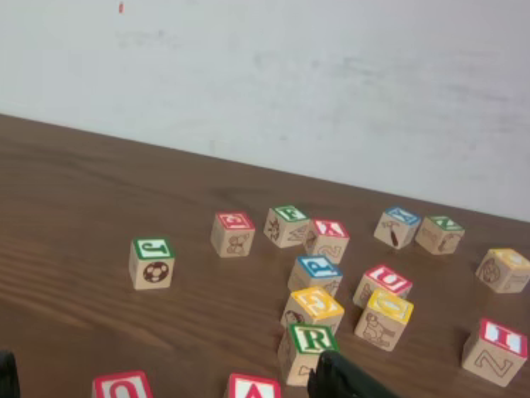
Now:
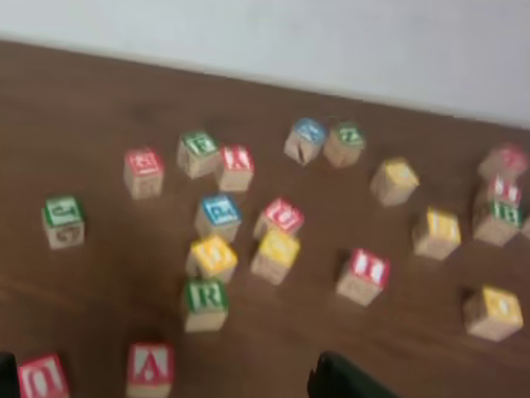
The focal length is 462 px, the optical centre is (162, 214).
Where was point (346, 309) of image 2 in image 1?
[480, 387]
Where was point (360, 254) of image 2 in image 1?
[488, 324]
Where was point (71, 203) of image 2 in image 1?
[161, 242]
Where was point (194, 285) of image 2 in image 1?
[298, 327]
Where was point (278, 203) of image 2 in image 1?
[380, 267]
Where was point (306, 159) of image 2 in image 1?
[400, 243]
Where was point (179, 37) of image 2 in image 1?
[261, 136]
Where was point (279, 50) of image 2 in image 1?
[360, 151]
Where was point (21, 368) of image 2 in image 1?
[99, 379]
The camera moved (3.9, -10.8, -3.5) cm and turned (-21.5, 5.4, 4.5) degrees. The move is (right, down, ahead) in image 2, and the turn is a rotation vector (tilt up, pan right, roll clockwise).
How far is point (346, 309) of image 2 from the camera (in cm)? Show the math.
Match in image 1: (480, 387)
Lens distortion: small
Corrected for the turn = (480, 387) rotated by (21.5, -5.4, -4.5) degrees = (410, 181)
Disparity in y = 181 - 309 = -128 px
Pixels from centre = 181 - 214 = -33 px
Depth = (focal length · move down - pixels from centre · move ahead) / disparity = (462 · (-10.8) - (-33) · (-3.5)) / (-128) = (-4989.6 - 115.5) / (-128) = -5105.1 / (-128) = 39.9 cm
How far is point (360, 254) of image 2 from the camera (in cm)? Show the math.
Match in image 1: (488, 324)
Lens distortion: too large to triangulate
Estimated depth ≈ 40.3 cm
